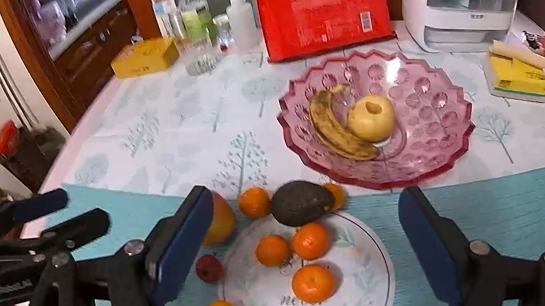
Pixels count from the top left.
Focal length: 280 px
Imagine wiping the image blank with a sideways stroke beginning at the right border. Does the apple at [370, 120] vanish ahead of the centre point?

yes

After a left-right mirror of this image, would the apple sit in the left or right half?

left

